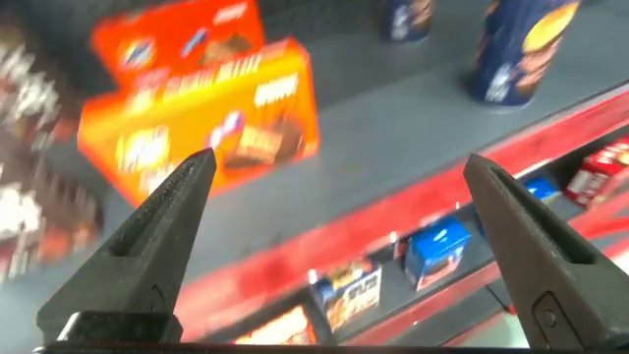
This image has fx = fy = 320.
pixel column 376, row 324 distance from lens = 626 millimetres
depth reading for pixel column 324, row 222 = 274 millimetres
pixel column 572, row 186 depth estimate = 735 millimetres
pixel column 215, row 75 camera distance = 245 millimetres
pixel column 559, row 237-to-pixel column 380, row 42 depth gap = 372 millimetres
